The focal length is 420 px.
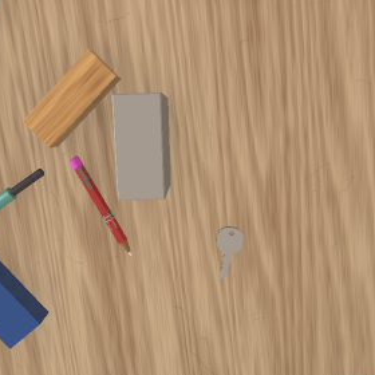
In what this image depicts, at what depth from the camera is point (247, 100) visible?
0.309 m

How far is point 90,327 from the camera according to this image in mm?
341

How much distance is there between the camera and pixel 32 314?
0.321 m

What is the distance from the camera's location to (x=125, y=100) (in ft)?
0.805

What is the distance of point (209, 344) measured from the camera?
0.342 meters

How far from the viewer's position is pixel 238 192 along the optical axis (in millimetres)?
320

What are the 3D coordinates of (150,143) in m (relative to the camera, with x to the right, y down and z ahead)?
(-0.022, -0.026, 0.249)

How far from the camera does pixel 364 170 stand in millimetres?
316

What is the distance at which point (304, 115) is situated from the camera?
31.0 centimetres

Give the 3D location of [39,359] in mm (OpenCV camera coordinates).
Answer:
(-124, 145, 347)

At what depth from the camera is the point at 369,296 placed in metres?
0.332
